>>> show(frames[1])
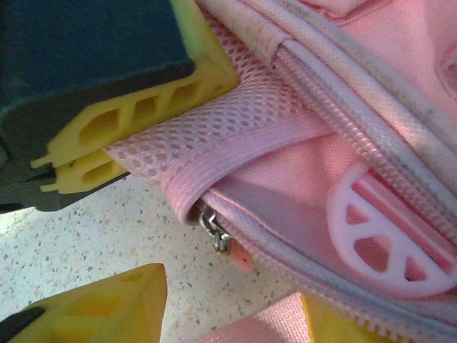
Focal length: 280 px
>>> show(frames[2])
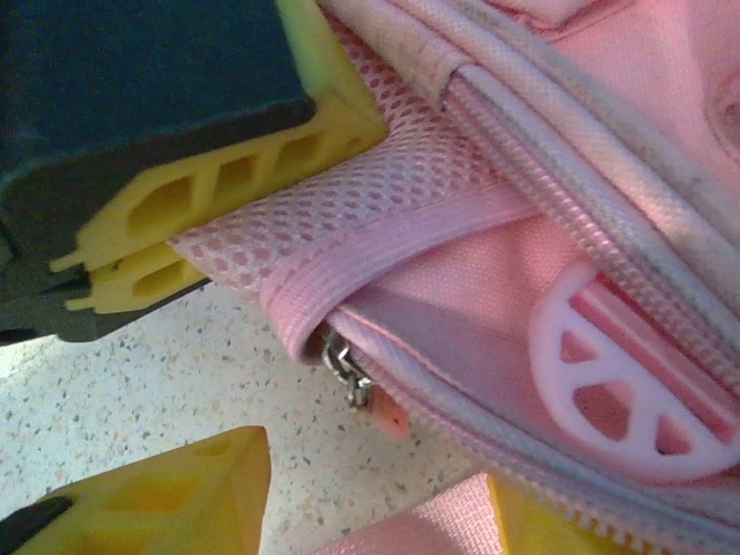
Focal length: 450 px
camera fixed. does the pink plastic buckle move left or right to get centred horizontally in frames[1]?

left

